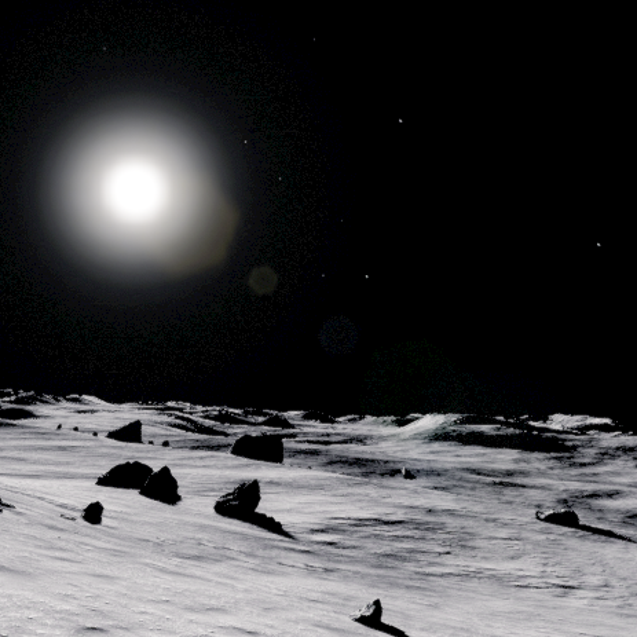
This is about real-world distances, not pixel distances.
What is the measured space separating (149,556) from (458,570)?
1441cm

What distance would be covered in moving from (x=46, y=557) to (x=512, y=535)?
30.0 m

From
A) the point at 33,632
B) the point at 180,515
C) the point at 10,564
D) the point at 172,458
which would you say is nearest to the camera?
the point at 33,632

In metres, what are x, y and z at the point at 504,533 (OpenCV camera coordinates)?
(12.38, 14.60, 30.88)

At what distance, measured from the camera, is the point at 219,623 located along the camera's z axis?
6720 millimetres

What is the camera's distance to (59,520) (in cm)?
1297

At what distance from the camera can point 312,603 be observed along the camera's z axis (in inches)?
412

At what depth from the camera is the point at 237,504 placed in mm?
26876

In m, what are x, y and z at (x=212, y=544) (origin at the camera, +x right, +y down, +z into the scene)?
(-3.99, 8.42, 16.33)

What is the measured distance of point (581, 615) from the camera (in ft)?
49.3

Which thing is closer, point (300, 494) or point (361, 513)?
point (361, 513)

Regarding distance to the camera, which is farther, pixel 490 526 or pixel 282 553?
pixel 490 526

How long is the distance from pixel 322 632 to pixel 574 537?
32801 mm

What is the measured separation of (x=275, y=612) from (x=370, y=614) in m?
2.35

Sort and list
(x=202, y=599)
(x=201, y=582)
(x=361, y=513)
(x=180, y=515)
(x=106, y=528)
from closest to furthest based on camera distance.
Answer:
(x=202, y=599), (x=201, y=582), (x=106, y=528), (x=180, y=515), (x=361, y=513)

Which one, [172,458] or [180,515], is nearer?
[180,515]

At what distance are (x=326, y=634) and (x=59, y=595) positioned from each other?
436cm

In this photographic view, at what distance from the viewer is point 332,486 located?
48.9 meters

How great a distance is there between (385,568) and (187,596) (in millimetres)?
12243

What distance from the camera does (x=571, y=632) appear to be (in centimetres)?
1288

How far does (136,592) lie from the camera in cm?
730

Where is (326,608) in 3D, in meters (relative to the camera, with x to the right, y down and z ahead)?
(0.14, 6.60, 10.16)

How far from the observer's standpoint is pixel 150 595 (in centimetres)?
735
